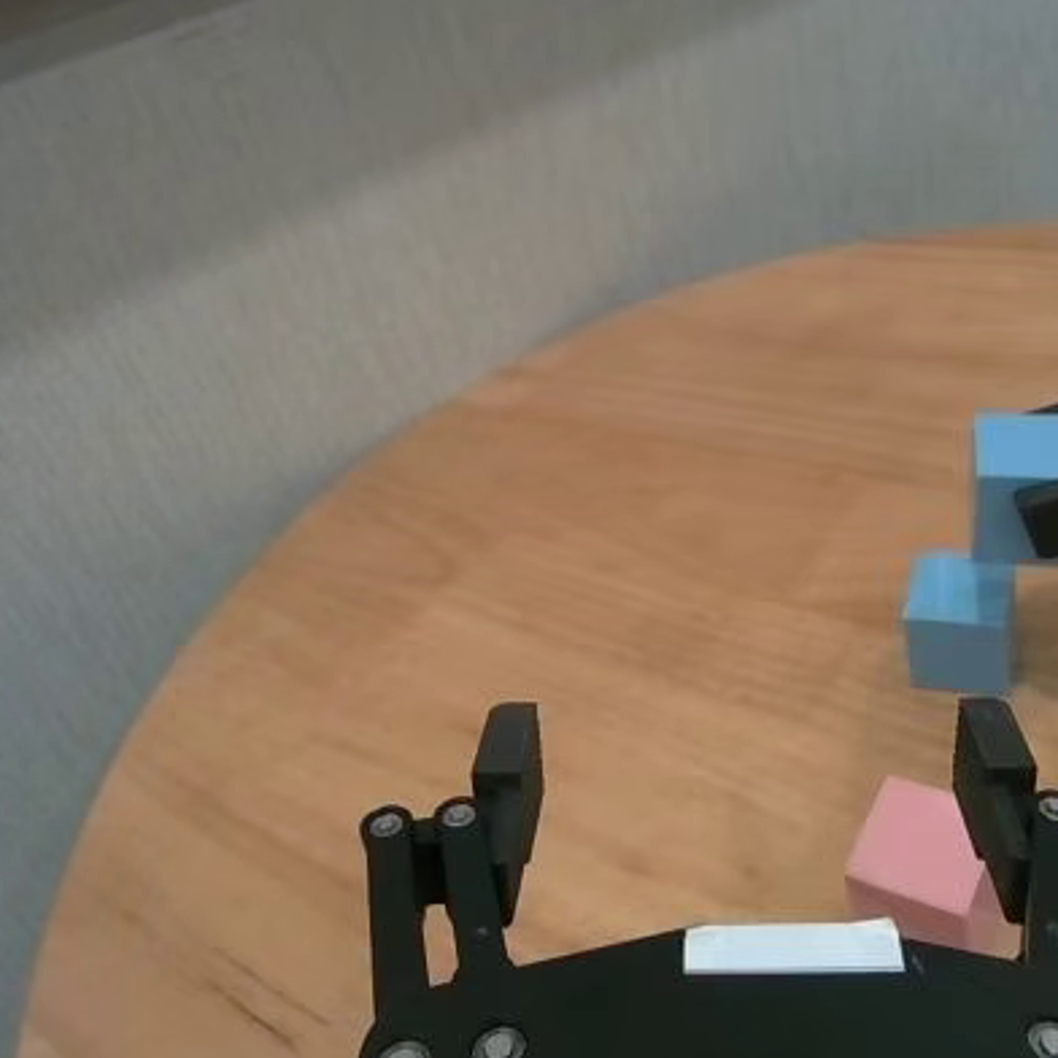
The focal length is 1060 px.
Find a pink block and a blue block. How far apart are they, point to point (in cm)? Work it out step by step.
Pink block: at (913, 873), depth: about 24.3 cm
Blue block: at (959, 603), depth: about 30.9 cm
Offset across the image: about 5.9 cm
Depth offset = 30.9 - 24.3 = 6.6 cm
Distance = sqrt(offset across the image^2 + depth offset^2) = sqrt(5.9^2 + 6.6^2) = 8.9 cm
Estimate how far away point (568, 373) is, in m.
0.55
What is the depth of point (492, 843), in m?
0.14
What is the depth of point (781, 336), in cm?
52.6
